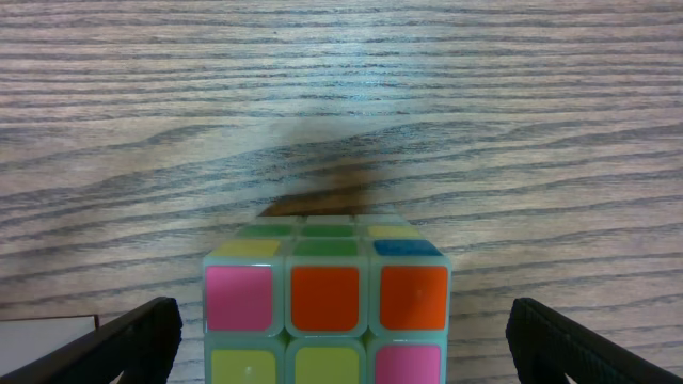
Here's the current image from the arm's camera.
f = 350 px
To center the multicoloured puzzle cube located at (x=328, y=284) on the tool axis, the gripper moves 0 centimeters left and 2 centimeters up.
Measured from the camera, the multicoloured puzzle cube located at (x=328, y=284) is 8 centimeters away.
